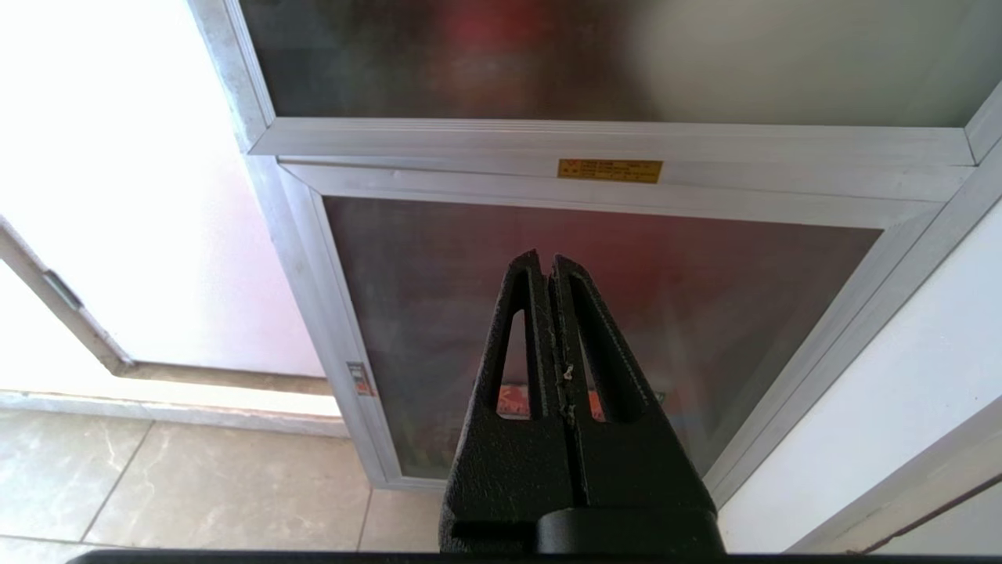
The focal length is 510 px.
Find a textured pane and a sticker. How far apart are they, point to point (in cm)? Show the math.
Textured pane: at (718, 287), depth ≈ 54.3 cm
Sticker: at (624, 171), depth ≈ 44.3 cm
Offset in the image plane ≈ 16.2 cm
Depth offset = 54.3 - 44.3 = 10.0 cm
Straight-line distance = sqrt(offset in the image plane^2 + depth offset^2) = sqrt(16.2^2 + 10.0^2) = 19.0 cm
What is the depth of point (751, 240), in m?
0.49
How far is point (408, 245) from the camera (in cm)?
54.3
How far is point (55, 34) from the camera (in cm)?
64.1
